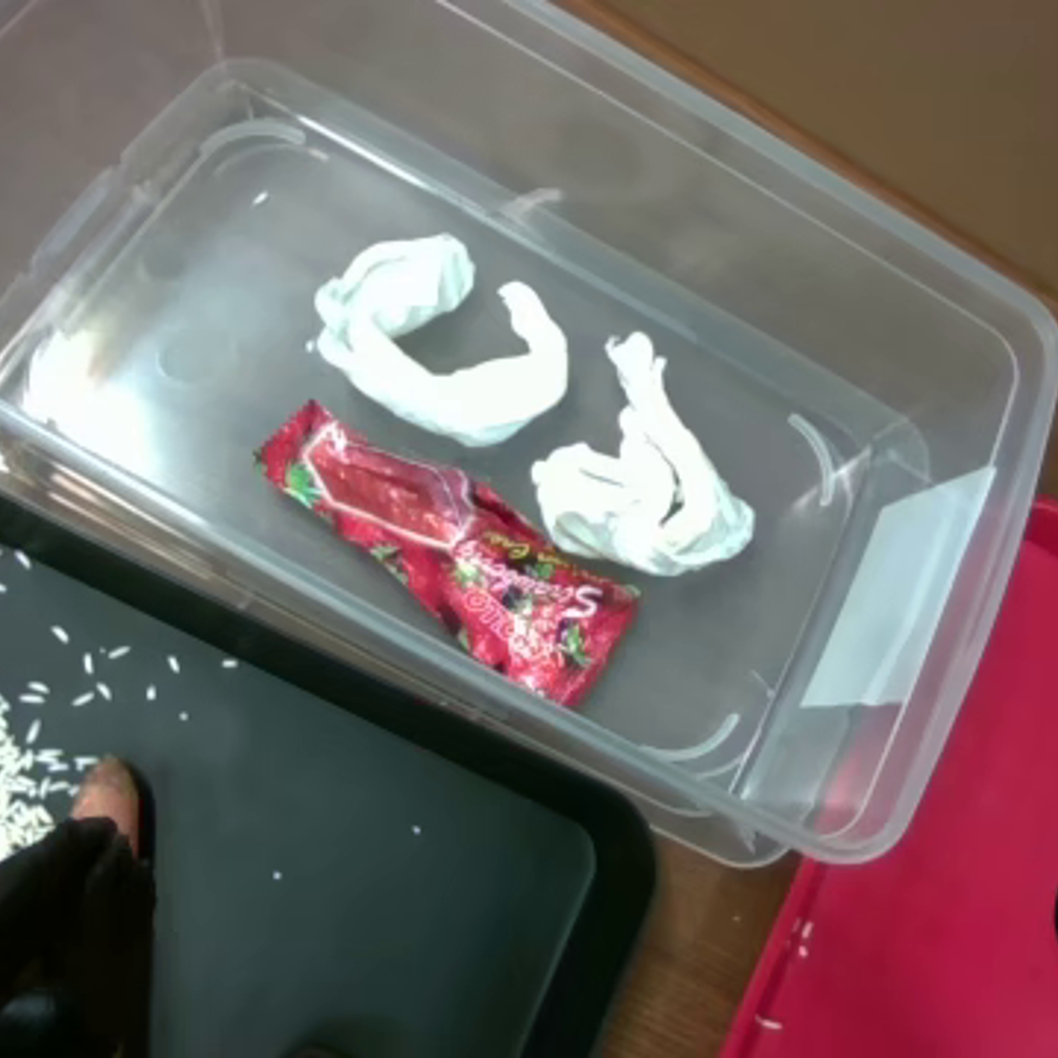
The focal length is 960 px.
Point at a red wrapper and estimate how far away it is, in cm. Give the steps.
Position in the image: (533, 615)
Endpoints: (279, 430), (606, 659)
Apparent size = √((606 - 279)² + (659 - 430)²) = 399 px
Physical size ≈ 13.5 cm
Distance = focal length × physical size / apparent size = 960 × 13.5 / 399 = 32.5 cm
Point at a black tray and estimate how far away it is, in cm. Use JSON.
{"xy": [436, 938], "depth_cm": 30.3}
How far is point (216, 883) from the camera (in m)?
0.293
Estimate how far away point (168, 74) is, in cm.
34.2
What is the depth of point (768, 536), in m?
0.364
